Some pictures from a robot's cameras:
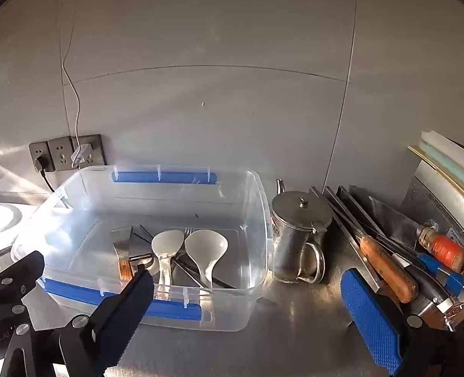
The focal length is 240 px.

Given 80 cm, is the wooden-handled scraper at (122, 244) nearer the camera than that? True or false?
true
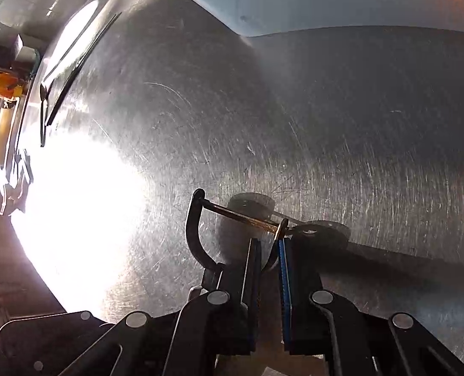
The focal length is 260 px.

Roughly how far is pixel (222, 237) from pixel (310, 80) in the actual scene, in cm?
They're about 10.6 cm apart.
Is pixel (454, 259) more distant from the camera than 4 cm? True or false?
true
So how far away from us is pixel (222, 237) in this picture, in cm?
15.4 cm from the camera.
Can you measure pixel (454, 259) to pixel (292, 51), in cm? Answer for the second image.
My estimate is 15.2 cm.
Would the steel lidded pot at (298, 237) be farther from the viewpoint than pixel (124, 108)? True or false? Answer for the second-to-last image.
false
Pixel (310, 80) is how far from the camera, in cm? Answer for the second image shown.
Somewhere near 13.8 cm.
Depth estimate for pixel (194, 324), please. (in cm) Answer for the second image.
Pixel (194, 324) sits about 6.7 cm away.
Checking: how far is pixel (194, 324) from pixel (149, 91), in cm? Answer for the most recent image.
Estimated: 19.6 cm.
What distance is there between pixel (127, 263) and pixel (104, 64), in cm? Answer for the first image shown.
40.3 cm or so.
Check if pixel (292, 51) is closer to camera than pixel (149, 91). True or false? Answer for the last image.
true
